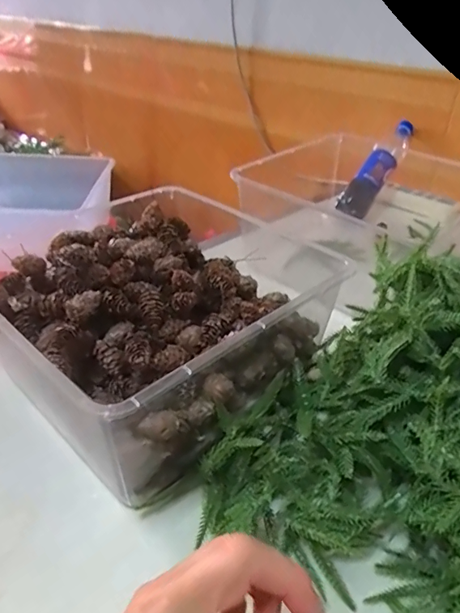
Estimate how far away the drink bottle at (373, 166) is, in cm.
91.2
